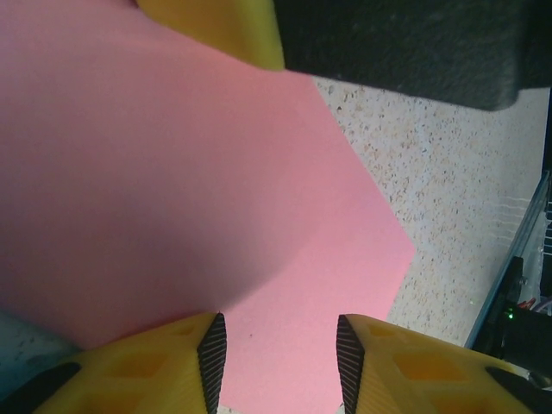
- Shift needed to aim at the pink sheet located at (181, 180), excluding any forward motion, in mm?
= 25 to the left and 41 up
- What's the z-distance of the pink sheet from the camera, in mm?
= 83
